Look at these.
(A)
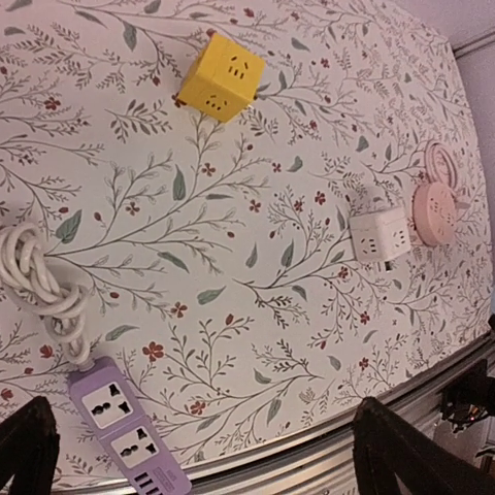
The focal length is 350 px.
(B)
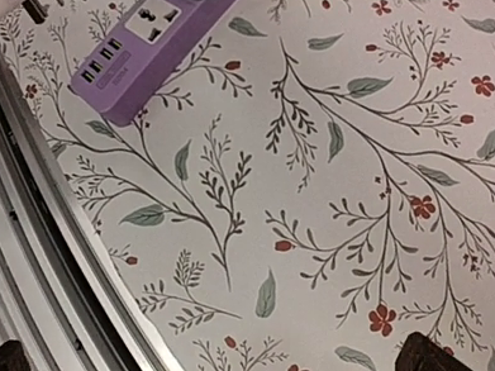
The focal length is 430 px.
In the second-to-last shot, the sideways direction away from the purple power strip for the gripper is right.
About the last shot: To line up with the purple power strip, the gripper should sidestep left.
